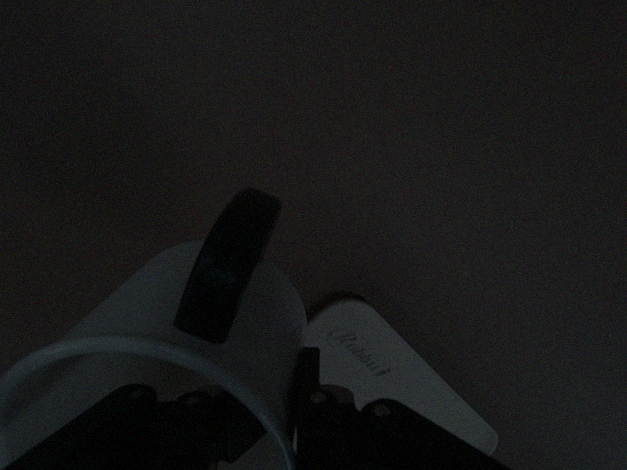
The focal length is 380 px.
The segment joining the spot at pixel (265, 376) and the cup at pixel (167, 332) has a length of 3.2 cm.
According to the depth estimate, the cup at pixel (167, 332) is 10.4 cm from the camera.
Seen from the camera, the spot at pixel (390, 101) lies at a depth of 32.5 cm.
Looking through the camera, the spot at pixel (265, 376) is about 11.3 cm away.
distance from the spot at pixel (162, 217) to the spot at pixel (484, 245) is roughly 31.1 cm
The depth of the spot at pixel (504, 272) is 39.7 cm.
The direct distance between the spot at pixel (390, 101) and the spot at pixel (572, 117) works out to 17.6 cm.
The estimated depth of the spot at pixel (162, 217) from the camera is 33.4 cm.
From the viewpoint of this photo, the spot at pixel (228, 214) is 11.3 cm away.
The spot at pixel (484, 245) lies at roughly 38.3 cm from the camera.
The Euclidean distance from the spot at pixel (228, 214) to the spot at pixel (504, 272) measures 36.4 cm.
